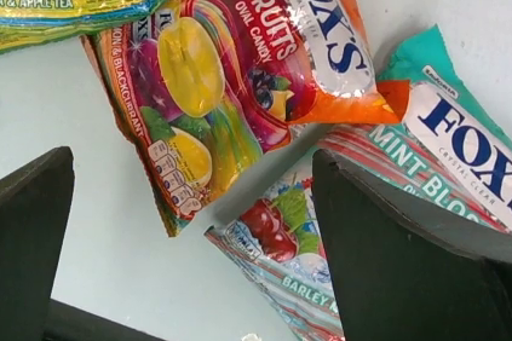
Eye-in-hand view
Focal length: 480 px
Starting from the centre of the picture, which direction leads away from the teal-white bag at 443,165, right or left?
left

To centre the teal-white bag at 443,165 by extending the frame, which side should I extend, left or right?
right

